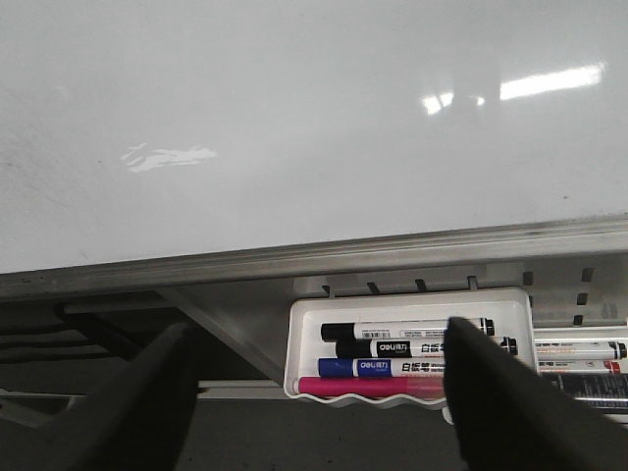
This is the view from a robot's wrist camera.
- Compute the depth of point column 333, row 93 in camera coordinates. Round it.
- It's about 26 centimeters away.
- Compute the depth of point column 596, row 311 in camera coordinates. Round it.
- It's about 41 centimeters away.
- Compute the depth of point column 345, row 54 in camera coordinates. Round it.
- It's about 25 centimeters away.
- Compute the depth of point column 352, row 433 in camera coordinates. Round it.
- It's about 106 centimeters away.
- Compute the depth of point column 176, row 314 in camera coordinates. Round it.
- It's about 49 centimeters away.
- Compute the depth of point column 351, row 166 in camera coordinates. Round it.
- It's about 26 centimeters away.
